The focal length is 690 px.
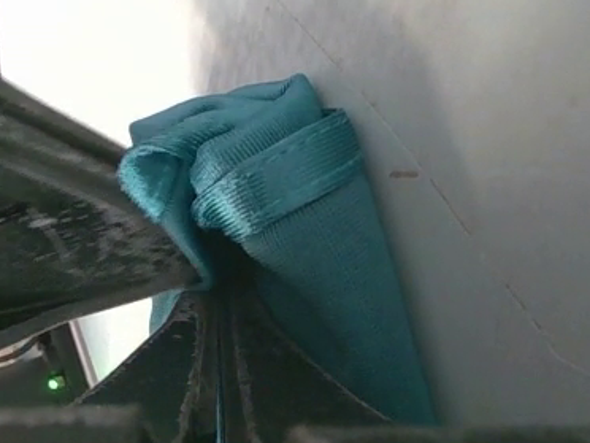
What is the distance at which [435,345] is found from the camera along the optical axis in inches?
3.95

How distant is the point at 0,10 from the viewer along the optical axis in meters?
0.423

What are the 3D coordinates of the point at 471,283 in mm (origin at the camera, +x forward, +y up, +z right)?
(91, -8, 22)

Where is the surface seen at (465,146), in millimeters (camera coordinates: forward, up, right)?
(86, 9, 21)

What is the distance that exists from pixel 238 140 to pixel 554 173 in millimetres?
47

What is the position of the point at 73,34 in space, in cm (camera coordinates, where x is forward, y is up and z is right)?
(25.7, 7.3, -8.6)

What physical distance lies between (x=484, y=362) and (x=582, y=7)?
4.6 centimetres

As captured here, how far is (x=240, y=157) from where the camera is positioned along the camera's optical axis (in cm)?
10.4

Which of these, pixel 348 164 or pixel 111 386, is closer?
pixel 111 386

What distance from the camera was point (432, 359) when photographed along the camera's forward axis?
0.102 m

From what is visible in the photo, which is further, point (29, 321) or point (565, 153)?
point (29, 321)

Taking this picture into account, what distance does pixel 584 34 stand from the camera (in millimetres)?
68

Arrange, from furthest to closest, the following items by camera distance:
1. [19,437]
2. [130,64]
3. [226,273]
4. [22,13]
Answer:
1. [22,13]
2. [130,64]
3. [226,273]
4. [19,437]

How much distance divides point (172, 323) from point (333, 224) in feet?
0.096

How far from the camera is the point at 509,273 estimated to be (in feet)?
0.278

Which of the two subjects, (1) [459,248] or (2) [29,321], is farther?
(2) [29,321]

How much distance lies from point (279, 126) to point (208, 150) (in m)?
0.012

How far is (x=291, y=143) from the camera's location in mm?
103

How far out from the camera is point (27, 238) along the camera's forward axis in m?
0.109

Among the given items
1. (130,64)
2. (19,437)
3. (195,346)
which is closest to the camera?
(19,437)

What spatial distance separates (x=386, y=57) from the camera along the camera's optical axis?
95 millimetres

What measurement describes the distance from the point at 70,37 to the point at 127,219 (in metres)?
0.179
